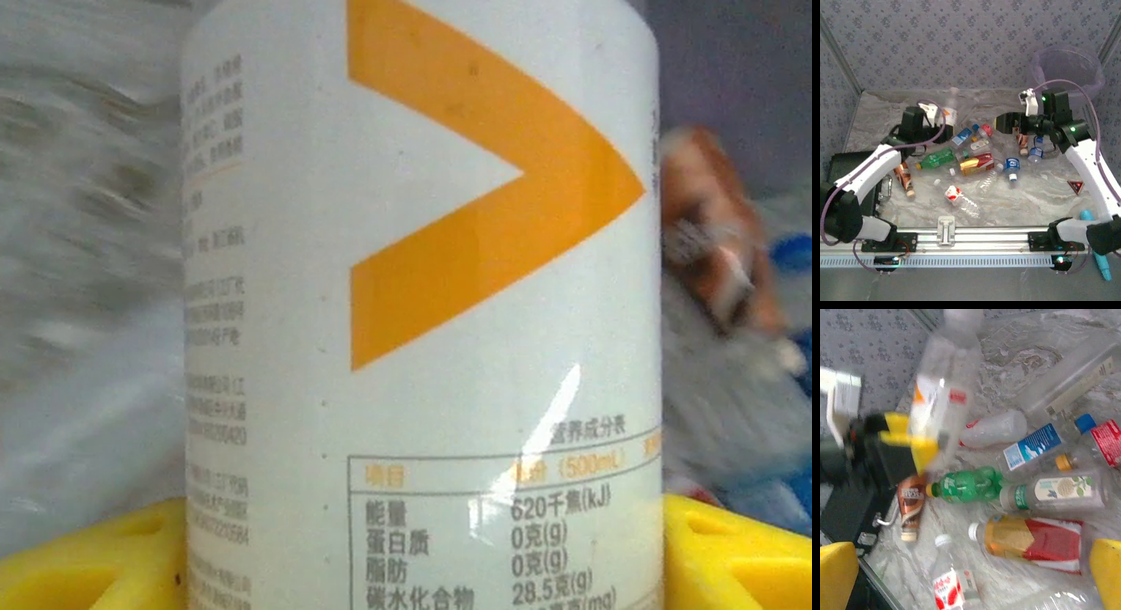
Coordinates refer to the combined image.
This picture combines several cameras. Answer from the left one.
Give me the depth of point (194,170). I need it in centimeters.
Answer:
Around 7.1 centimeters.
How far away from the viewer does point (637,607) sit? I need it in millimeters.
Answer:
Around 67 millimeters.
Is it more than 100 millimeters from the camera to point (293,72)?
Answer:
No.
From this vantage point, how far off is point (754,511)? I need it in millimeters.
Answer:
Around 308 millimeters.
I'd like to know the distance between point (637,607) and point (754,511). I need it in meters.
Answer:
Around 0.292 meters.
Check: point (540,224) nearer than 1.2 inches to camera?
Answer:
No.
